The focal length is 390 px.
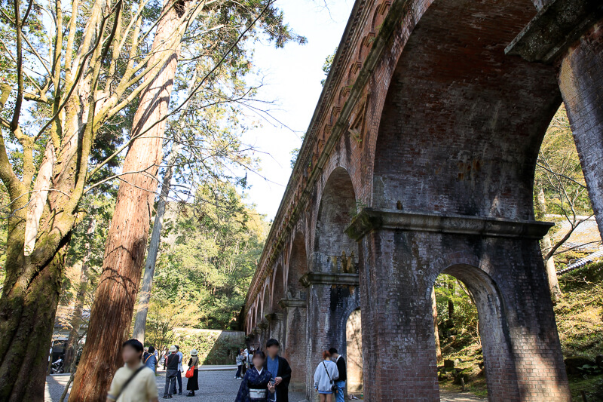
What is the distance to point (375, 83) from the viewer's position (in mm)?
6660

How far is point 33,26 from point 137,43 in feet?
5.49

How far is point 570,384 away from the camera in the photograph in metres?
8.85

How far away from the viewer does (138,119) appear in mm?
5836

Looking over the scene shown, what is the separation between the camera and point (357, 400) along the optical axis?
10.5m

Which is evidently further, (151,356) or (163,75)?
(151,356)

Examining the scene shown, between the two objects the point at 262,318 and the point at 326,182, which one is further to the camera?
the point at 262,318

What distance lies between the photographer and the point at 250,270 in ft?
125

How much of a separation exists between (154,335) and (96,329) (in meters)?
17.2

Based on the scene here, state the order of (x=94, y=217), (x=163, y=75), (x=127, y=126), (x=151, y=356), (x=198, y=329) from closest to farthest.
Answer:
(x=163, y=75)
(x=151, y=356)
(x=127, y=126)
(x=94, y=217)
(x=198, y=329)

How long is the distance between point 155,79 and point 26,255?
387 cm

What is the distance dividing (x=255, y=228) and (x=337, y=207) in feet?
85.6

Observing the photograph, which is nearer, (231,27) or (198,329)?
(231,27)

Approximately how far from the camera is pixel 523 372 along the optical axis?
5.73 m

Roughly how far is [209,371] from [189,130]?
63.3ft

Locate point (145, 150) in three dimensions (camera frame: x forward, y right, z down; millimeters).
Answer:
(5645, -2272, -734)

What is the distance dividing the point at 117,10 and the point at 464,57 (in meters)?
4.55

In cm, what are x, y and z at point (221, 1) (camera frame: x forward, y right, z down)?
(630, -129, -324)

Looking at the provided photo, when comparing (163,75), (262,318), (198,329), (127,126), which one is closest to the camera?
(163,75)

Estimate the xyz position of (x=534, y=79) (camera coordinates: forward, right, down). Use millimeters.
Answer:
(5984, 3581, -1869)

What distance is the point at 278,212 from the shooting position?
17.6 m

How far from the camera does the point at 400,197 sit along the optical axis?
6.52 metres

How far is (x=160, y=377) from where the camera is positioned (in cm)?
1770
